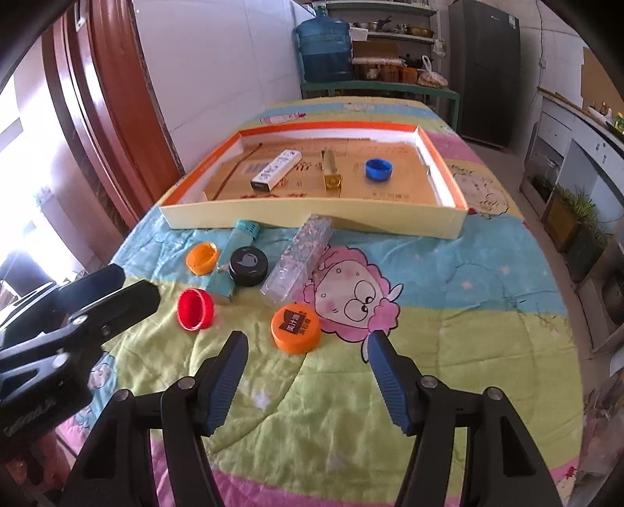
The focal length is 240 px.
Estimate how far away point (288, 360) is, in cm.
13.8
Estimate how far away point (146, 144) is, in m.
0.275
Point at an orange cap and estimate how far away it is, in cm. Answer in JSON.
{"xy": [295, 324], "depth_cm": 13.9}
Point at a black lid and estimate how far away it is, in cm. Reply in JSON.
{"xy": [248, 261], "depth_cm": 17.2}
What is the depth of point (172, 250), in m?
0.218
